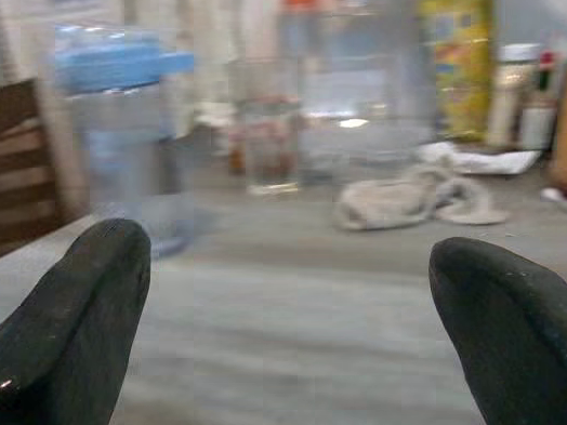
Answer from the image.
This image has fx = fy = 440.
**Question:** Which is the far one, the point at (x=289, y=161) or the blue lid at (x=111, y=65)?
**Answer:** the point at (x=289, y=161)

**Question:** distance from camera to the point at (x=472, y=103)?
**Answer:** 62 centimetres

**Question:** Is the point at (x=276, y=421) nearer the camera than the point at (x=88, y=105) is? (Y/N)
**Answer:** Y

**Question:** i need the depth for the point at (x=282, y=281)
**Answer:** 33 centimetres

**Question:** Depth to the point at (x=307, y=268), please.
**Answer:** 35 centimetres

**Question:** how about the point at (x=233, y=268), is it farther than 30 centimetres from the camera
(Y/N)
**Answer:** Y

